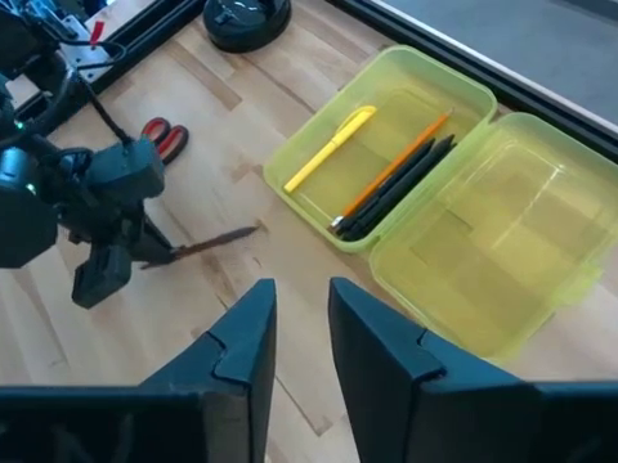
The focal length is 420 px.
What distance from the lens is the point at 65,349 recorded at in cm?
44.3

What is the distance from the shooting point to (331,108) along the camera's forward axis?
460 millimetres

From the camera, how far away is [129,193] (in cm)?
35.0

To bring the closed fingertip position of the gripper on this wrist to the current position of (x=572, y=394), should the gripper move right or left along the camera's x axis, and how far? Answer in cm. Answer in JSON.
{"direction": "right", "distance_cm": 2.2}

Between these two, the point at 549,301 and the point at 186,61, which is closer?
the point at 549,301

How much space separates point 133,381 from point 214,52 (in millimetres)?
452

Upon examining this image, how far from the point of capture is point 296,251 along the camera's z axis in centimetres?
43.6

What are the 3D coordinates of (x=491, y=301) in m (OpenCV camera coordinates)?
(0.157, 0.061, 0.378)

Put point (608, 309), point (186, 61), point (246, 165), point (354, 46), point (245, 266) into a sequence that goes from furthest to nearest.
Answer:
point (186, 61) → point (354, 46) → point (246, 165) → point (245, 266) → point (608, 309)

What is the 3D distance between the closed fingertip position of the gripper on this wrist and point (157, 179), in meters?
0.28

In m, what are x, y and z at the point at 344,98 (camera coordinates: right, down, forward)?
(0.038, -0.146, 0.464)

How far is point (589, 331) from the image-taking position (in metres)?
0.35

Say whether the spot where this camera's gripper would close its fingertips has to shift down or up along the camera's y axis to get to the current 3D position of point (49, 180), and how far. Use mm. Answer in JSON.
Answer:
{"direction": "up", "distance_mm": 58}

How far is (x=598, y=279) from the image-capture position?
0.37m

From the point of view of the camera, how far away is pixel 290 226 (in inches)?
17.70

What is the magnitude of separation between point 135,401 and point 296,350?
0.37 m

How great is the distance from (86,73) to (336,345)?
0.66 meters

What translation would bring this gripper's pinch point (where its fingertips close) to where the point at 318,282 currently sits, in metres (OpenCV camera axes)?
(0.008, 0.032, 0.307)

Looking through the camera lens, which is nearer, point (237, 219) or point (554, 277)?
point (554, 277)

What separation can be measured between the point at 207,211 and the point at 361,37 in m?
0.30

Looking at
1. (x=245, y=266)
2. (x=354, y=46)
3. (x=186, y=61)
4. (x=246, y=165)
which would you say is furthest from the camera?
(x=186, y=61)

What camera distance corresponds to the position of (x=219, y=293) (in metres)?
0.43

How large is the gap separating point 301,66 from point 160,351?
0.39m

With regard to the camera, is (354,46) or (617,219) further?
(354,46)

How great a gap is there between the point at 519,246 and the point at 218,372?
0.39m

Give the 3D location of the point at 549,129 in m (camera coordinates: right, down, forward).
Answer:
(0.223, -0.096, 0.411)

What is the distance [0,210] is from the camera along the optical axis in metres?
0.25
